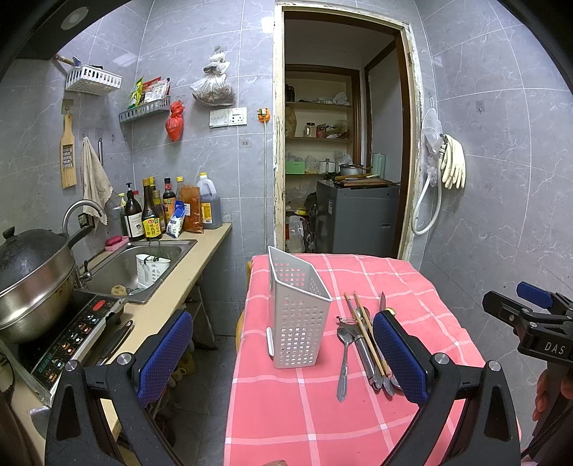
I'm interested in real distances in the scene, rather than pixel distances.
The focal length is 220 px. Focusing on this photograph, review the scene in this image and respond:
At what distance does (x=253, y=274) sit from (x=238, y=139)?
2.116 feet

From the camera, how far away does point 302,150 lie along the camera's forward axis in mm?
2093

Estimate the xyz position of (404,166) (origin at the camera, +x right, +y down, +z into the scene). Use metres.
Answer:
(0.658, -0.452, 1.007)

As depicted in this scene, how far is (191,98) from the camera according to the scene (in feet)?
2.554

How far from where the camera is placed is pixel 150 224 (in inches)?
31.17

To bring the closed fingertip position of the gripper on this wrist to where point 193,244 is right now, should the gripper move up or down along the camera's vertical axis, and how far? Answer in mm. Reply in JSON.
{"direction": "up", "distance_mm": 57}

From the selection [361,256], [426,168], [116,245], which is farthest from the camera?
[426,168]

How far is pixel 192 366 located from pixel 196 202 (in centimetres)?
85.8

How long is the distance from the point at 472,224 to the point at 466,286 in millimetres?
270

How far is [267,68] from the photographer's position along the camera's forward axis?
74.0 centimetres

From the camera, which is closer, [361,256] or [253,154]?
[361,256]

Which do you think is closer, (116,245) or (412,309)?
(412,309)

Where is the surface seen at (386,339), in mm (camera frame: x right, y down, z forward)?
(49, 43, 91)

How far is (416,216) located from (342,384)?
988mm

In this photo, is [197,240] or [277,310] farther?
[197,240]

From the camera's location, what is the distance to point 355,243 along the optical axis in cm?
145.7

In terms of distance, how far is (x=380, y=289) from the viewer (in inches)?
20.36

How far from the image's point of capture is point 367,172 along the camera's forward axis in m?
1.634

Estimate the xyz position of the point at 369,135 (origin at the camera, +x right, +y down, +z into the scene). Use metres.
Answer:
(0.817, -1.090, 1.781)

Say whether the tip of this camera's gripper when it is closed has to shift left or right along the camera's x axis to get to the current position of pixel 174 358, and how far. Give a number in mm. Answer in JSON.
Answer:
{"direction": "left", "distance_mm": 50}

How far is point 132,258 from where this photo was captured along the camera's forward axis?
758mm

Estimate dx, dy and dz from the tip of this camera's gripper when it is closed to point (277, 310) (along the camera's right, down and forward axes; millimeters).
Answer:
(-7, 40, 136)

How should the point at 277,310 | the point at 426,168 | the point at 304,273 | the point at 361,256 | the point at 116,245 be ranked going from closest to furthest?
the point at 277,310, the point at 304,273, the point at 361,256, the point at 116,245, the point at 426,168

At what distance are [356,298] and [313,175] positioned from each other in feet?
6.145

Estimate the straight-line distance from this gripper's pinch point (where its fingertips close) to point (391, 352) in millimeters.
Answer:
69

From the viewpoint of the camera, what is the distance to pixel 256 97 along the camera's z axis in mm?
798

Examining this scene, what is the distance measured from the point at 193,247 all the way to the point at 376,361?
68.7 cm
